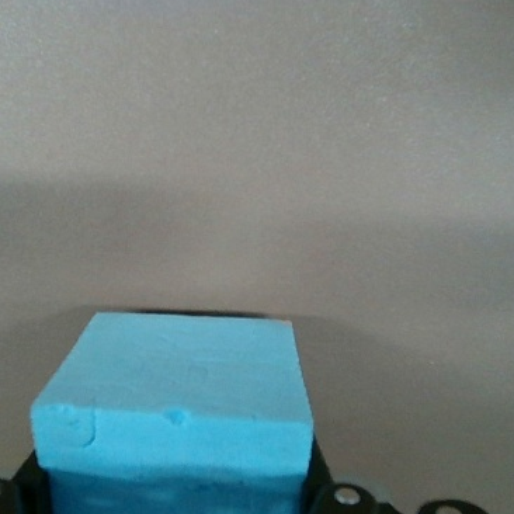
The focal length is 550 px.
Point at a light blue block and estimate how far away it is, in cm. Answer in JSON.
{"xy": [174, 422], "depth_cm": 11.0}
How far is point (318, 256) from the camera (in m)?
0.184
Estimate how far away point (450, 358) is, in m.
0.191
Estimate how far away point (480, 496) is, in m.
0.202
